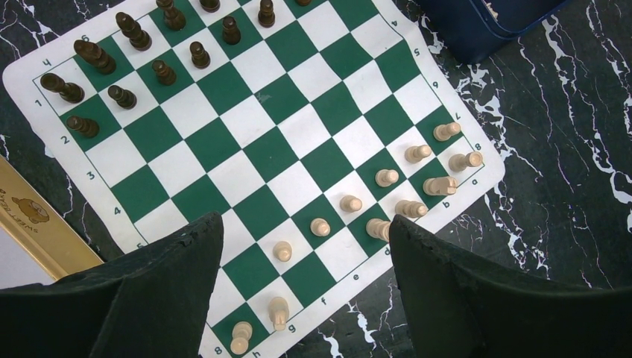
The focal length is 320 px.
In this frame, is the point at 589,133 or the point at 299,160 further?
the point at 589,133

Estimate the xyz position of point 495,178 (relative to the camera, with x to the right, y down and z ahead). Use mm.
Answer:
(185, -4, 318)

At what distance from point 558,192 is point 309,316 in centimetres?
28.2

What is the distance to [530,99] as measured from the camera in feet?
1.079

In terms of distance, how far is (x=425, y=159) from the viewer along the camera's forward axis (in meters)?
0.309

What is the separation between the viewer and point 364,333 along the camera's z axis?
11.61 inches

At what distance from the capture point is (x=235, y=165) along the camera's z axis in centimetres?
28.6

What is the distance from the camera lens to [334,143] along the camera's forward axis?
0.299 meters

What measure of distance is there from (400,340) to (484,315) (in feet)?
0.865

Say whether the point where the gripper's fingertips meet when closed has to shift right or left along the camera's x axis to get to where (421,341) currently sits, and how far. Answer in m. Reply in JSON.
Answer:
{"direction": "right", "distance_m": 0.040}

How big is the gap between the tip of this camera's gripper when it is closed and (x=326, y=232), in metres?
0.130

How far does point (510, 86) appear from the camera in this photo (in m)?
0.327

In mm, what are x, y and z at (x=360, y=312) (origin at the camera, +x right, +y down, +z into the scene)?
(46, 119, 295)

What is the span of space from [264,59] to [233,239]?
6.48 inches

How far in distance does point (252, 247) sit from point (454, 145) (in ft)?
0.709

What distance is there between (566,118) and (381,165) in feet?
0.686

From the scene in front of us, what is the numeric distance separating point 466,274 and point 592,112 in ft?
1.248

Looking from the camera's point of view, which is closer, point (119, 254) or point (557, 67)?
point (119, 254)

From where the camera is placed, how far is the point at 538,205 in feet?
1.064

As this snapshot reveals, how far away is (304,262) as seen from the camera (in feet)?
0.951

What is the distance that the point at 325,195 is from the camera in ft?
0.968

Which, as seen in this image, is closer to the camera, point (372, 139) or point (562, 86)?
point (372, 139)

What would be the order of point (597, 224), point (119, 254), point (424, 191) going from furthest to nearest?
1. point (597, 224)
2. point (424, 191)
3. point (119, 254)

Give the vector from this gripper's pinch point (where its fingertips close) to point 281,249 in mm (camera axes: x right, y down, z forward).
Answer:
(-22, 39, 123)

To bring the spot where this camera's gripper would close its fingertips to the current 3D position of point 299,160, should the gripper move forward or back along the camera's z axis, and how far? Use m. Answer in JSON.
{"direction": "forward", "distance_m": 0.144}

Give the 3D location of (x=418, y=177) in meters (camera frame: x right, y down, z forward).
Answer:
(0.104, -0.005, 0.308)

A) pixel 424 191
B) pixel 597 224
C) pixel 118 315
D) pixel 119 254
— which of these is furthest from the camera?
pixel 597 224
